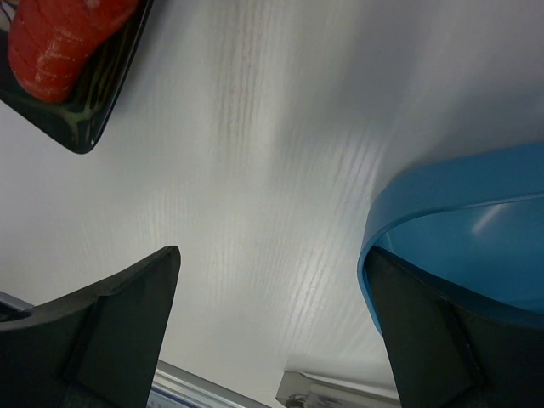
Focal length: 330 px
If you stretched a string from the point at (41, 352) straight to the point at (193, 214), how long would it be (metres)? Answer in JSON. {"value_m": 0.162}
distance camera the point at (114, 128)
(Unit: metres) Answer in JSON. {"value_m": 0.200}
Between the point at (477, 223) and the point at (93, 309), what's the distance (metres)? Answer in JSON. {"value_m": 0.163}
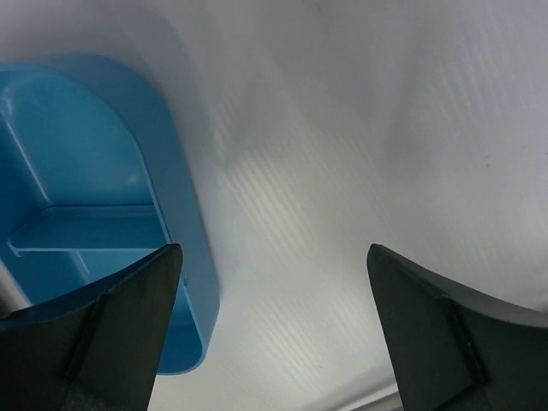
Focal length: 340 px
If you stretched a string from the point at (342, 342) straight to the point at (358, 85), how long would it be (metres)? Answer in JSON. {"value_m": 0.178}
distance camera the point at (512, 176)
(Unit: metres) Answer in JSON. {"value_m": 0.161}
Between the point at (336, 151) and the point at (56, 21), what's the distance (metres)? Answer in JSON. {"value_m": 0.141}
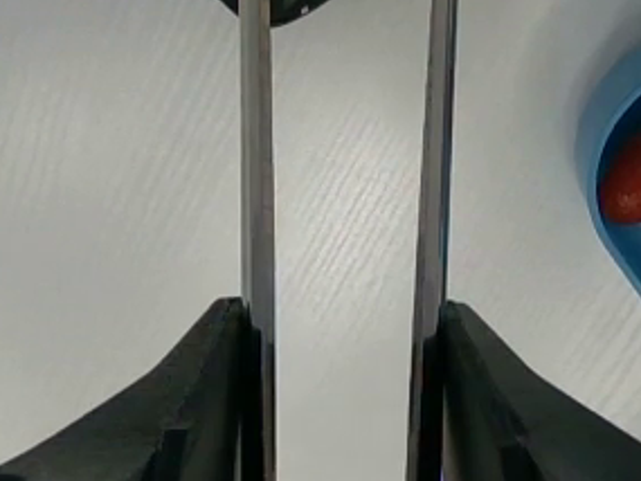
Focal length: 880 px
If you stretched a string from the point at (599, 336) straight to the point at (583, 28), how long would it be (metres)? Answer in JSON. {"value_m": 0.113}
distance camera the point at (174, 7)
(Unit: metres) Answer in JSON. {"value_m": 0.292}
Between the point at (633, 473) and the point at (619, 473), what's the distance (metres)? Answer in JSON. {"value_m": 0.001}
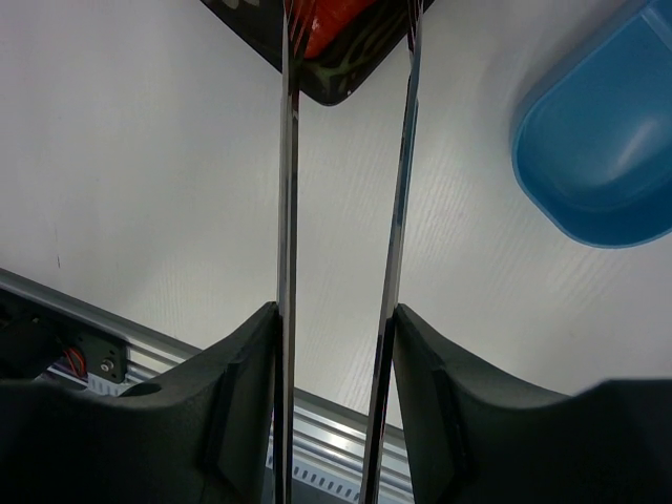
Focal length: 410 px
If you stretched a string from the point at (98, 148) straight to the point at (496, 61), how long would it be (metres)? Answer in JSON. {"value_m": 0.306}
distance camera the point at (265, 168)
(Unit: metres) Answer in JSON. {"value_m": 0.304}
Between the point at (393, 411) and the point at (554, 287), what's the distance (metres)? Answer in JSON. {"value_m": 0.193}
